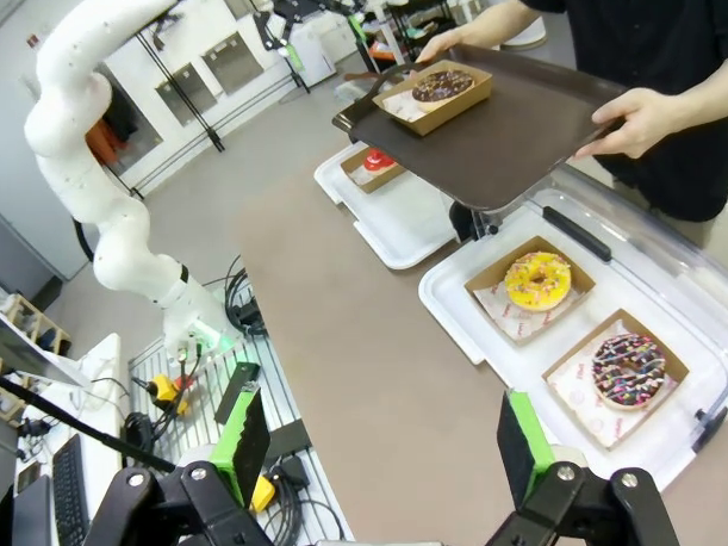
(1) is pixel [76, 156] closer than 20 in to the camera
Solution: no
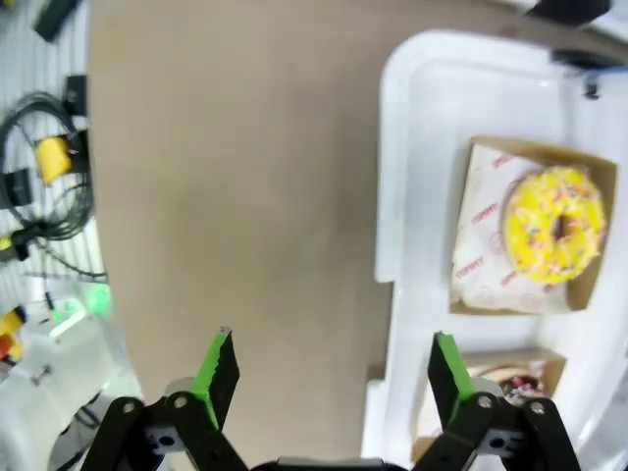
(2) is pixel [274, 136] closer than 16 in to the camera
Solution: yes
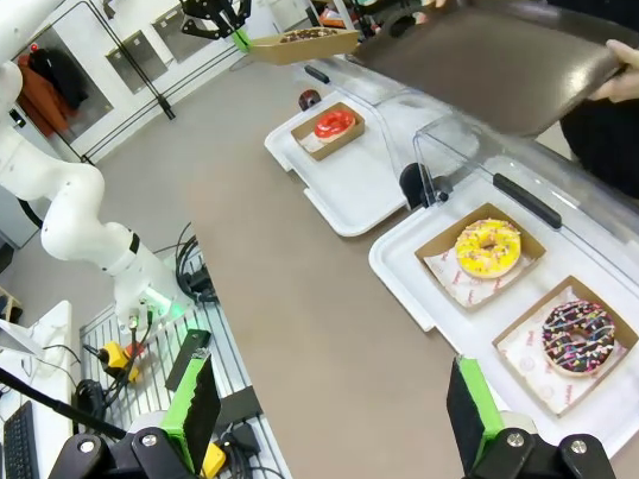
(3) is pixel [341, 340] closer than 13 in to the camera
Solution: no
